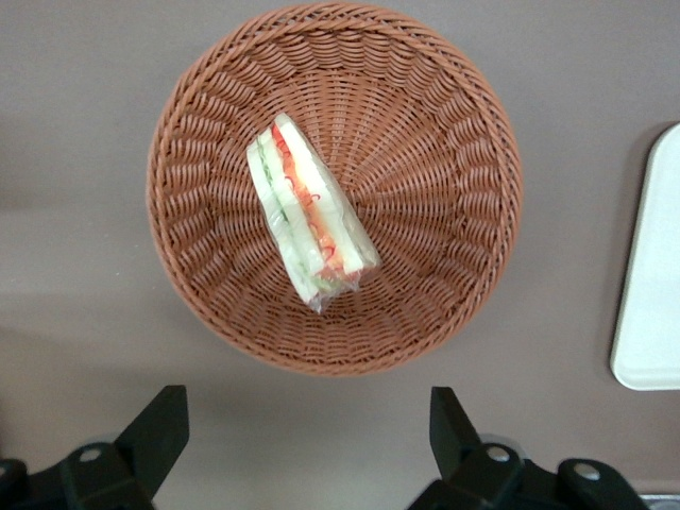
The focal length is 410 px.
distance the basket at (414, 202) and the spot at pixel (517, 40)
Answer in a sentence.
The direct distance between the basket at (414, 202) and the spot at pixel (517, 40) works out to 153mm.
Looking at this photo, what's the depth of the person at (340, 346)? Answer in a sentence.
I can't answer that: there isn't a person in the photo.
